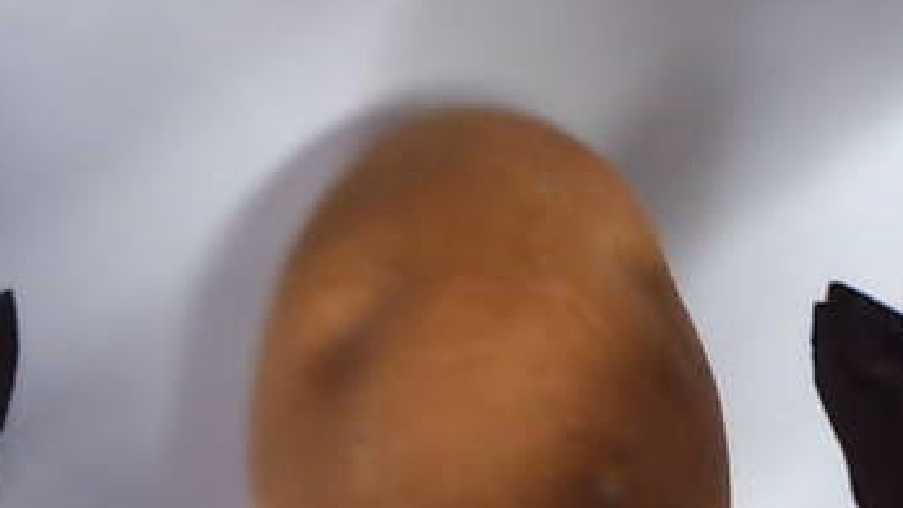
<question>How far would my fingertips travel in a straight line to get to the potato @ (485, 415)? (in cm)</question>
<answer>approximately 2.6 centimetres</answer>
